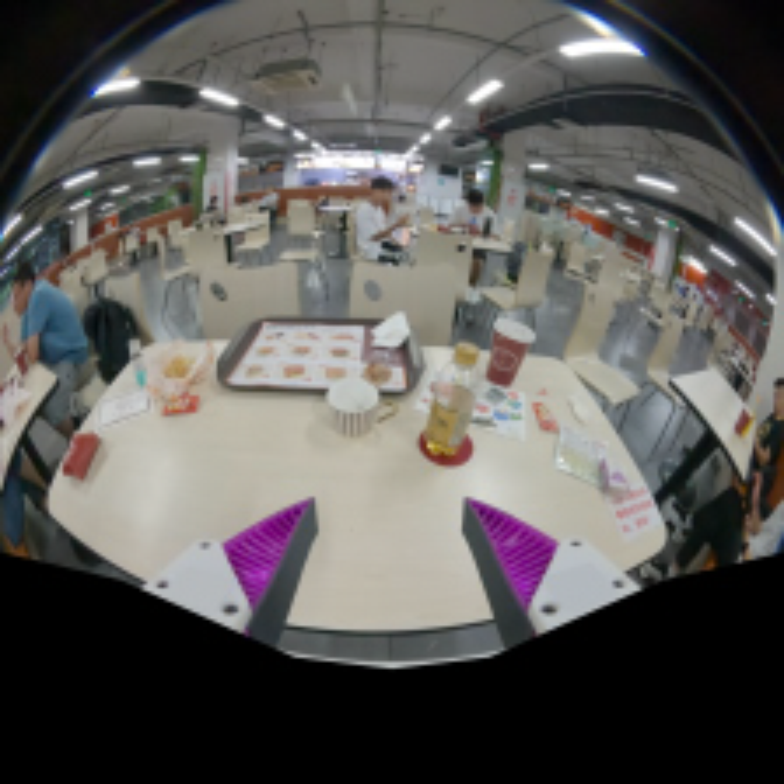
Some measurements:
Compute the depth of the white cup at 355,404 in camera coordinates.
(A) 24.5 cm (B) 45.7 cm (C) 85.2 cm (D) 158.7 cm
B
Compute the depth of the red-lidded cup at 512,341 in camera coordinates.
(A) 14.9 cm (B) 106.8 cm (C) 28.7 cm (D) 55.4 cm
D
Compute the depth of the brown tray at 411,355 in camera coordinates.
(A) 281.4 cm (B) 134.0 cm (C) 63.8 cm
C
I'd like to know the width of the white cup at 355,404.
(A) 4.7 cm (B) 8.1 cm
B
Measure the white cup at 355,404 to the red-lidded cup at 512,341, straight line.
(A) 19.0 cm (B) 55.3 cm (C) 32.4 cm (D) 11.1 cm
C
